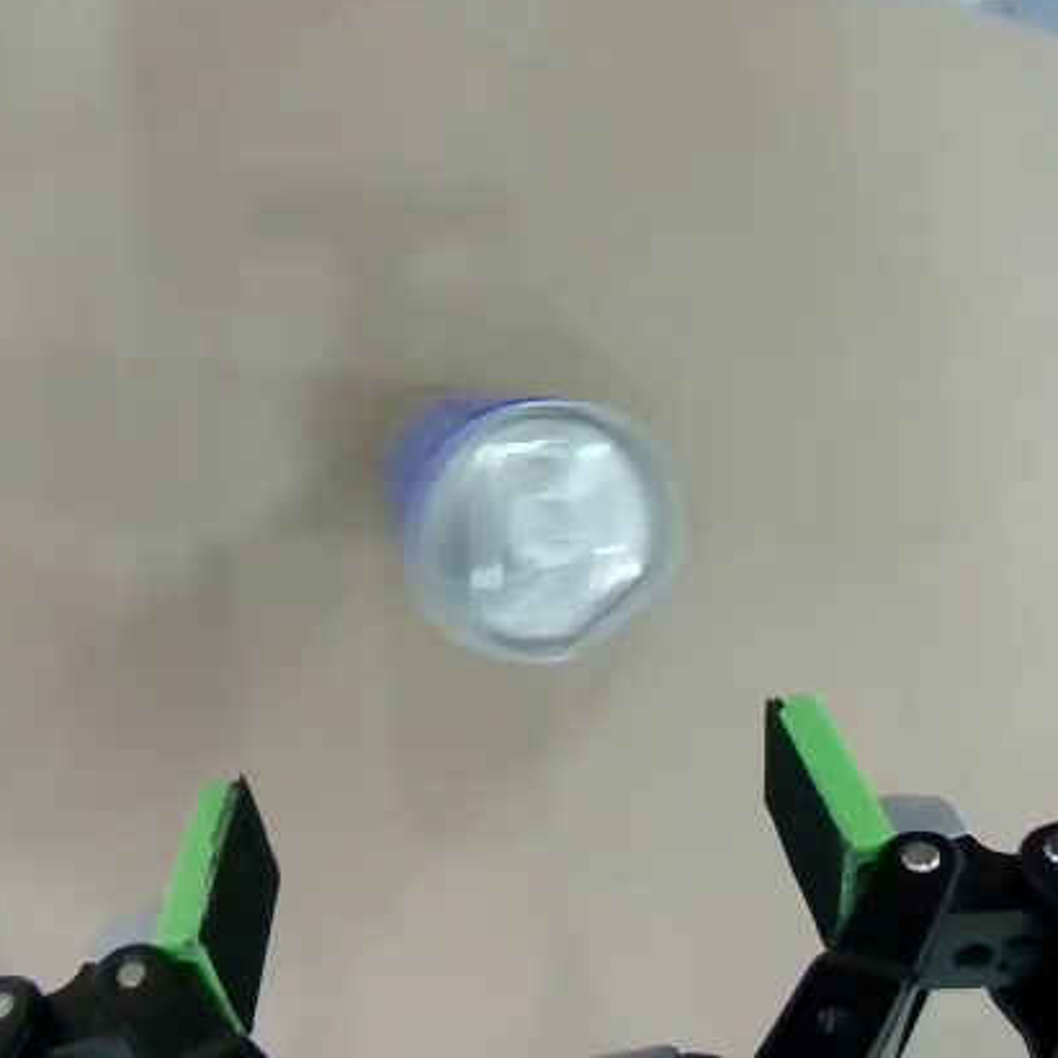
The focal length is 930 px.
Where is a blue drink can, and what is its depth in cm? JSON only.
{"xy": [534, 503], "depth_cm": 17.9}
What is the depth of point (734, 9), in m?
0.309
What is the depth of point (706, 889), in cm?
34.6
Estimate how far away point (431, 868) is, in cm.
32.7
